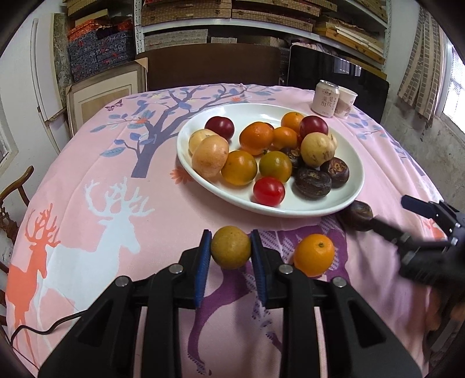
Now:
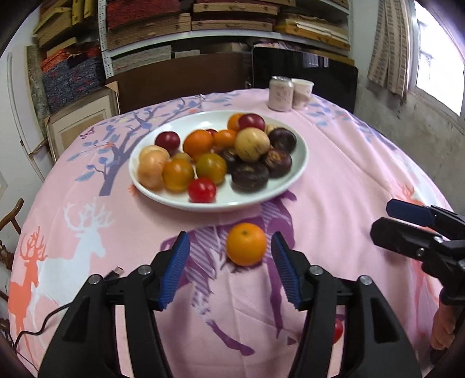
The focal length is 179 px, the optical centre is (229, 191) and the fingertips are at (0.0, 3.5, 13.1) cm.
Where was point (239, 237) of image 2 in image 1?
[313, 249]
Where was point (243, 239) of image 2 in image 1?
[316, 251]
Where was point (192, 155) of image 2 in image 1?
[251, 148]
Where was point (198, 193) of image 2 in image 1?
[267, 193]
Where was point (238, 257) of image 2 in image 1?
[309, 269]
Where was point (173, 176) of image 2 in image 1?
[237, 169]
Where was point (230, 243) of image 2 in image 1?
[301, 253]
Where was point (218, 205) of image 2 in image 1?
[286, 210]
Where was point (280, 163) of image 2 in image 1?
[340, 173]
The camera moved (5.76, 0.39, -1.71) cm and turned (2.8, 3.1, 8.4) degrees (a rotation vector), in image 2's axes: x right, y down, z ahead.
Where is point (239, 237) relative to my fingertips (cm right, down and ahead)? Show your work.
In image 1: (313, 249)
Lens distortion: too large to triangulate
Depth by eye ≈ 13.9 cm
Right of the camera = (x − centre x) × depth ÷ focal length = (239 − 229) × 13.9 ÷ 179 = 0.8 cm
Down from the camera = (y − centre y) × depth ÷ focal length = (237 − 191) × 13.9 ÷ 179 = 3.6 cm
From the fingertips = (right, down, depth) − fingertips = (0.8, 3.6, 13.9) − (0.0, 3.5, 13.1) = (0.8, 0.1, 0.8) cm
Would the fingertips close on that exact spot? maybe
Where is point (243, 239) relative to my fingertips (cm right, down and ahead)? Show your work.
In image 1: (316, 251)
Lens distortion: too large to triangulate
Depth by eye ≈ 13.8 cm
Right of the camera = (x − centre x) × depth ÷ focal length = (243 − 229) × 13.8 ÷ 179 = 1.1 cm
Down from the camera = (y − centre y) × depth ÷ focal length = (239 − 191) × 13.8 ÷ 179 = 3.7 cm
From the fingertips = (right, down, depth) − fingertips = (1.1, 3.7, 13.8) − (0.0, 3.5, 13.1) = (1.1, 0.2, 0.7) cm
Would the fingertips close on that exact spot? maybe
